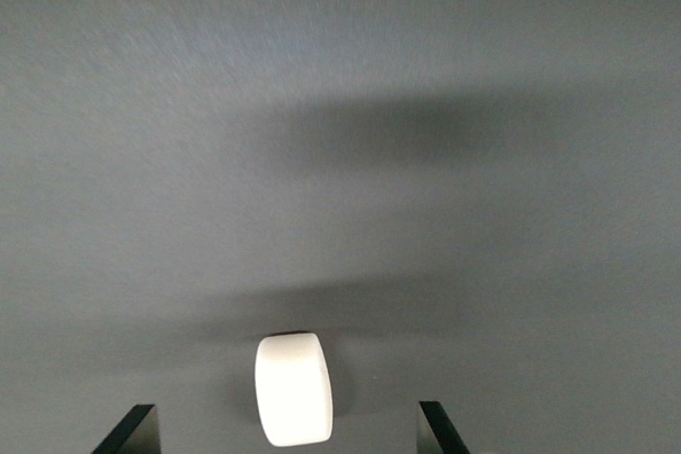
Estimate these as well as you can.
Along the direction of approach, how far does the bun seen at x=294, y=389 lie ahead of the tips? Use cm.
About 5.7 centimetres along the axis.
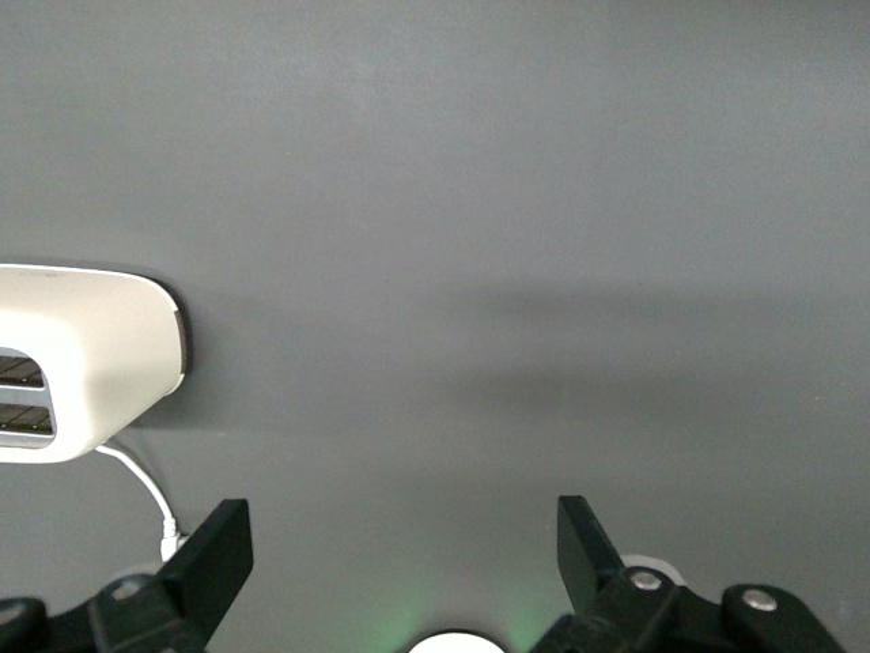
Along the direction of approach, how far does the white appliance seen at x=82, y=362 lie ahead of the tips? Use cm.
About 23.6 centimetres along the axis.
